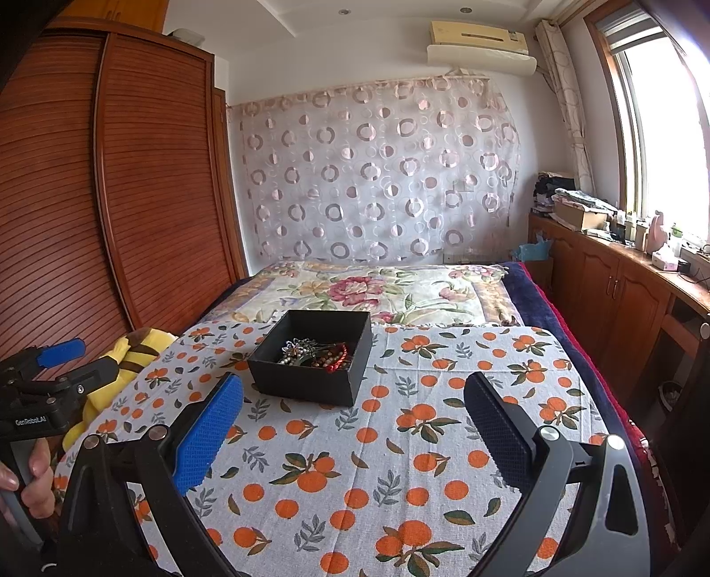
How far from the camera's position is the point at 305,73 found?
5.509 feet

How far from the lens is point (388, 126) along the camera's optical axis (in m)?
1.780

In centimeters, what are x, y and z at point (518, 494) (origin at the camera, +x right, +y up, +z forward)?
(14.5, -17.2, 16.1)

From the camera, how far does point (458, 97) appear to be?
5.128ft

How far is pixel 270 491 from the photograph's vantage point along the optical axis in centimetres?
19.9

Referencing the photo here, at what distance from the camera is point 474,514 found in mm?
157

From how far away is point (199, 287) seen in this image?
1.165 m

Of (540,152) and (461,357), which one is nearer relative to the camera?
(461,357)

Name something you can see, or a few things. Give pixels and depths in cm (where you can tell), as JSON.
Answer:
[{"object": "black box", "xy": [311, 382], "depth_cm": 28.9}, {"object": "jewelry", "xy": [316, 354]}]

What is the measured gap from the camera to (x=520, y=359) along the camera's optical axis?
1.062ft

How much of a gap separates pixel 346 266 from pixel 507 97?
75.07 inches

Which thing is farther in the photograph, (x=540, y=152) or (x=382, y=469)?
(x=540, y=152)

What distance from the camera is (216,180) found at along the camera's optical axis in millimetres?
1216

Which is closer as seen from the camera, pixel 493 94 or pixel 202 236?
pixel 202 236

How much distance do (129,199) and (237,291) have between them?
0.699m

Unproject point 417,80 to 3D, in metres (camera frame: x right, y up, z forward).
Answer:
(0.494, 1.689, 1.567)

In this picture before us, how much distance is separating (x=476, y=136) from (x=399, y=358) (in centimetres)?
205.6

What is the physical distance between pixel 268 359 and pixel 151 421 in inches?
7.86
